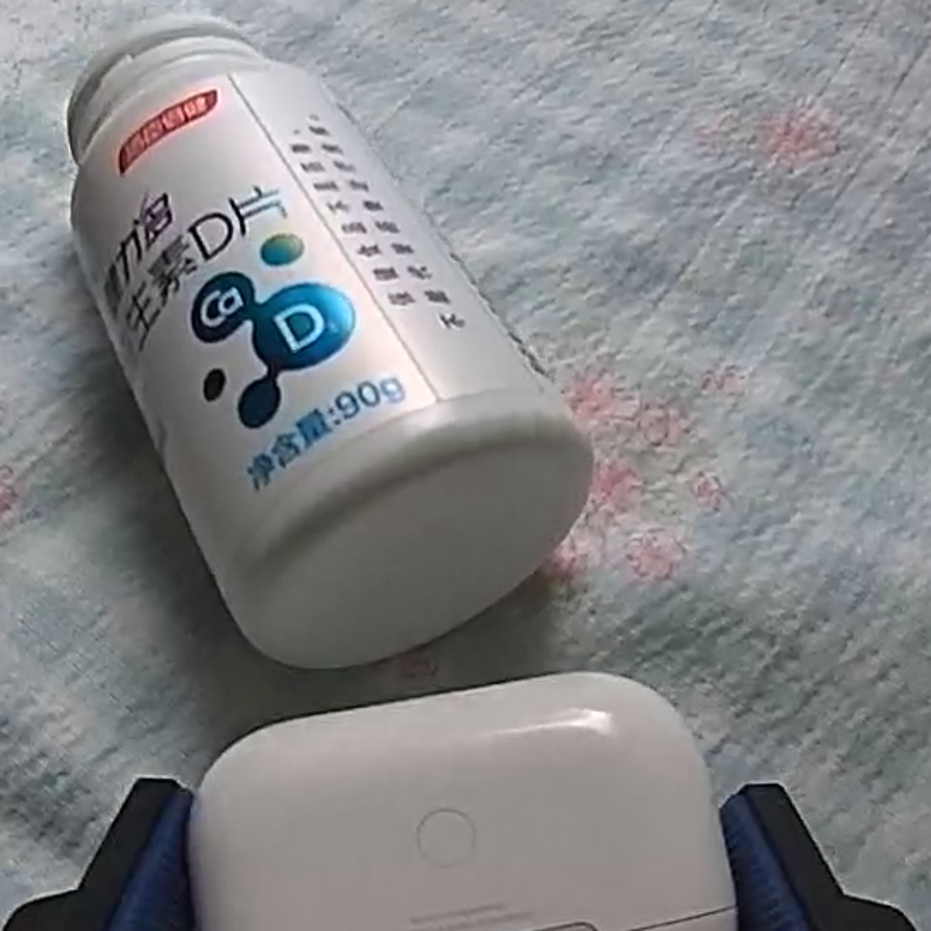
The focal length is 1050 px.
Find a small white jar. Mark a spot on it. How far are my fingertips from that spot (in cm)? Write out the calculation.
Where the fingertips would meet: pixel (461, 819), depth ≈ 12.9 cm
Small white jar: pixel (369, 455), depth ≈ 11.6 cm
Ahead = object depth - fingertip depth = 11.6 - 12.9 = -1.3 cm
Right of the fingertips ≈ -1.0 cm
Down from the fingertips ≈ -4.5 cm
Distance = sqrt(ahead^2 + right^2 + down^2) = sqrt((-1.3)^2 + (-1.0)^2 + (-4.5)^2) = 4.8 cm
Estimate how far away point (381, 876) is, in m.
0.103
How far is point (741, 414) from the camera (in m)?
0.170
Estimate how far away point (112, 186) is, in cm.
14.1
